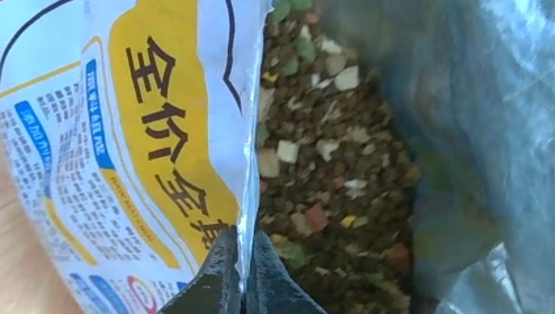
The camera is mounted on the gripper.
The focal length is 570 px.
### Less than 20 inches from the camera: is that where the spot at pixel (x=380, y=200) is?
Yes

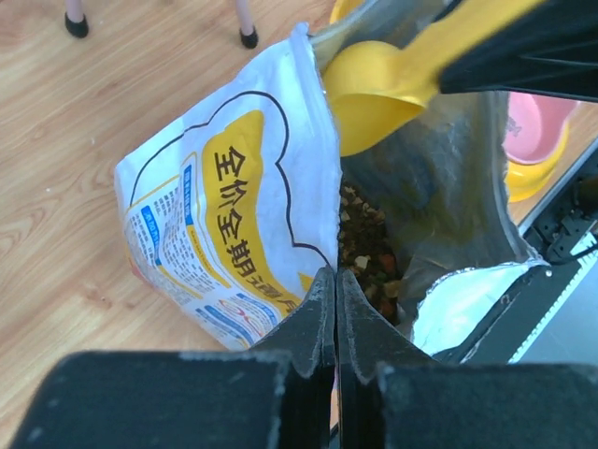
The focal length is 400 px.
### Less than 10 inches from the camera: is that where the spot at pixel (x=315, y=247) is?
Yes

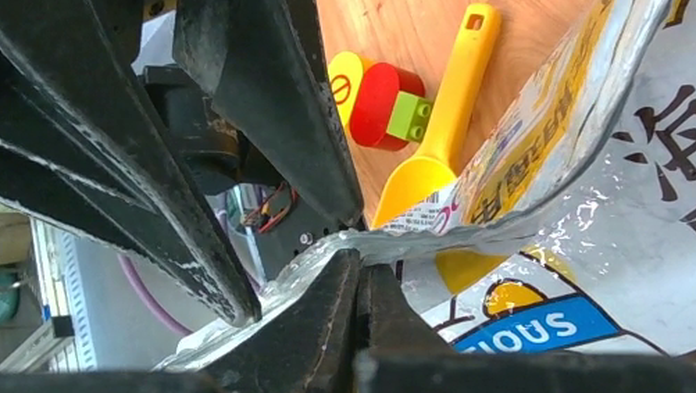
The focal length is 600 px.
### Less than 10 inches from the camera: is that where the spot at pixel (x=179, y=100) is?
No

